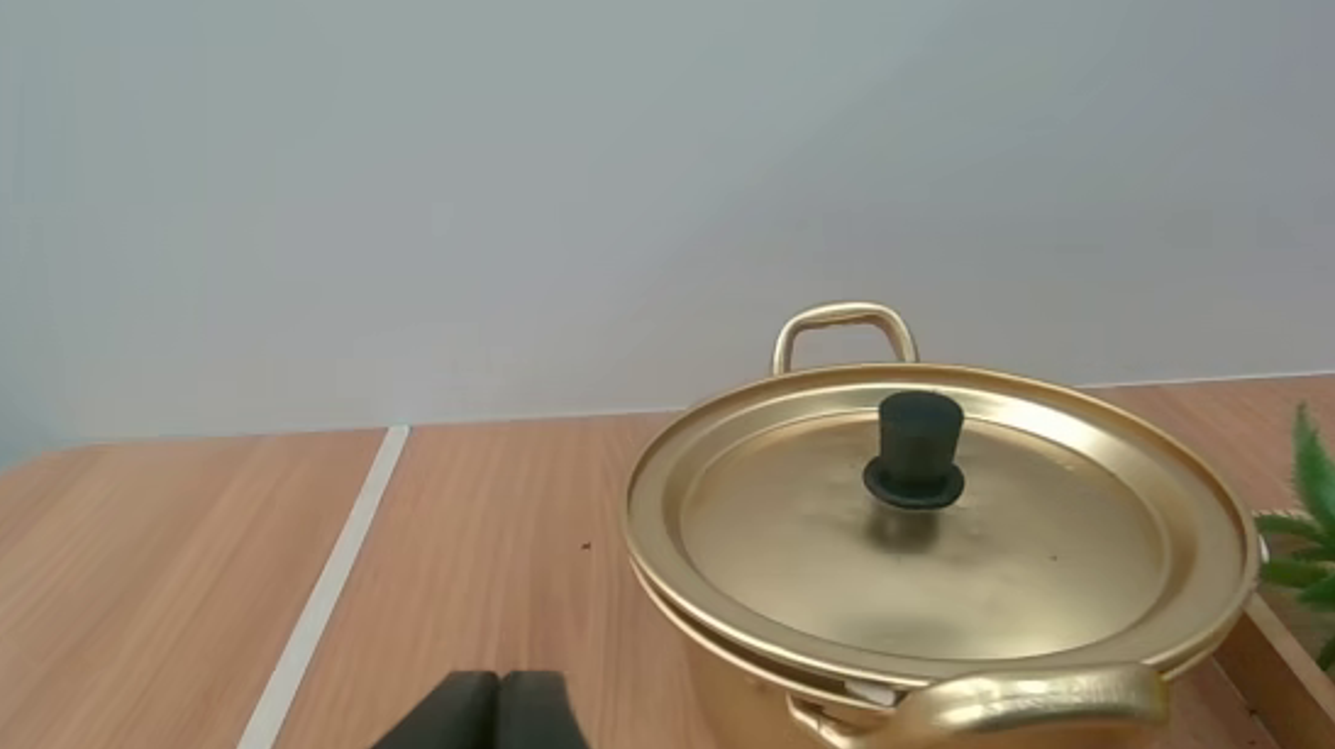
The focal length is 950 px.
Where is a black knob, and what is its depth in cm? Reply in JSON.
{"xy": [916, 476], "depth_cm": 26.4}
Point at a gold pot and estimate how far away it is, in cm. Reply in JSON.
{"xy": [933, 640], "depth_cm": 22.5}
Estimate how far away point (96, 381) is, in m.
0.503
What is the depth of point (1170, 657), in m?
0.208
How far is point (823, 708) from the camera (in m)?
0.223
